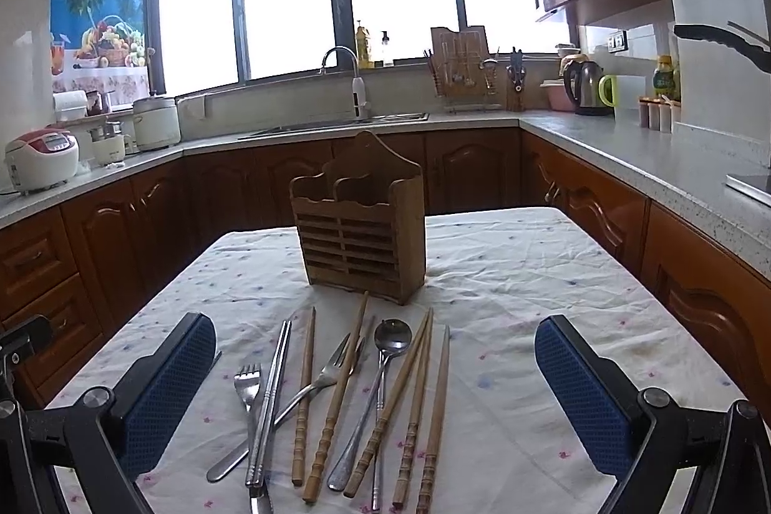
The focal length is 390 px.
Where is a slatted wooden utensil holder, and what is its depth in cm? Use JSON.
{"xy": [359, 214], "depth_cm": 41.9}
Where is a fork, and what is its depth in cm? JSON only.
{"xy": [328, 375], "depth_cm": 31.5}
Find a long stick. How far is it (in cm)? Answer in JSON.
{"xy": [310, 493], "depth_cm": 19.4}
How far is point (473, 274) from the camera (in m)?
0.466
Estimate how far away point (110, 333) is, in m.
1.086
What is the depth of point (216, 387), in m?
0.304
